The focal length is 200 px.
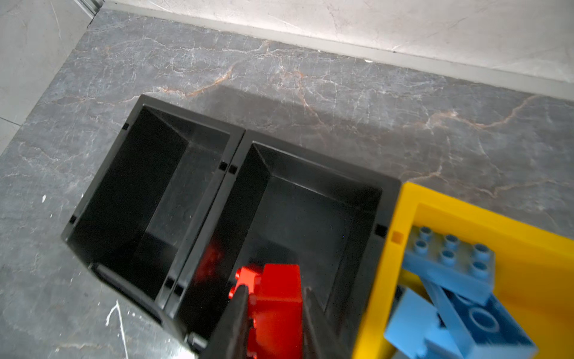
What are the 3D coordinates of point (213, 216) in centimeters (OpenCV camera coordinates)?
(-4.6, 2.5, 15.0)

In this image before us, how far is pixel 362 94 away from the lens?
238mm

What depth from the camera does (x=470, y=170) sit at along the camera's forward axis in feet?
0.643

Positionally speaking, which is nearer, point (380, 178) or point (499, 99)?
point (380, 178)

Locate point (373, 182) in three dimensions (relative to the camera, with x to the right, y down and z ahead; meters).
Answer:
(0.066, 0.002, 0.135)

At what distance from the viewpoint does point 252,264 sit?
0.207 m

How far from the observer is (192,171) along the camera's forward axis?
252mm

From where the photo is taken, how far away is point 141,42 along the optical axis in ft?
1.125

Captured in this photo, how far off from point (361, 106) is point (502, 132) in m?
0.134

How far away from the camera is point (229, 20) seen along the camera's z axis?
0.333 meters

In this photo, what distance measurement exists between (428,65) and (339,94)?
11.5cm

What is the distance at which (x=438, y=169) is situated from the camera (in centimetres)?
20.2

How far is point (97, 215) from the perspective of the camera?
0.616ft

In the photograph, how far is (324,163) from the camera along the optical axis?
14.4cm

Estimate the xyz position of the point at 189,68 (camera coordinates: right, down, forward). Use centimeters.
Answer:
(-12.9, -15.9, 30.5)

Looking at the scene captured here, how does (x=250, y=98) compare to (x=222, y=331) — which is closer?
(x=222, y=331)

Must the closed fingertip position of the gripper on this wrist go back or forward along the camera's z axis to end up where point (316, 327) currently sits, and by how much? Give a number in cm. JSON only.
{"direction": "back", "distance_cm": 2.4}

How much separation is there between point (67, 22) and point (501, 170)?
75.7cm

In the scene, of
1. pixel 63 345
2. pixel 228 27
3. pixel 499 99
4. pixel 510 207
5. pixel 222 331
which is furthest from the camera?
pixel 228 27

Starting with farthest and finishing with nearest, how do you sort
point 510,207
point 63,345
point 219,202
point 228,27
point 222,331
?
point 228,27 > point 63,345 > point 510,207 > point 219,202 > point 222,331

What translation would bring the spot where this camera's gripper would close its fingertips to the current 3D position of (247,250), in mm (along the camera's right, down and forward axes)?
(-28, 20, 118)

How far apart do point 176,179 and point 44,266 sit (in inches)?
8.47

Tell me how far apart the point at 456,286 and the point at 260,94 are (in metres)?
0.261

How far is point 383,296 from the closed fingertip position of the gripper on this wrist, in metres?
0.070

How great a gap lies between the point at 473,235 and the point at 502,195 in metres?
0.098

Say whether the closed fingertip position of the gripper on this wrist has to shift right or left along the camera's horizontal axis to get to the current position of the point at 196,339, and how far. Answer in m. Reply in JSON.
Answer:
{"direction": "left", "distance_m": 0.060}

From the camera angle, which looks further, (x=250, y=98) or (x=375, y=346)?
(x=250, y=98)
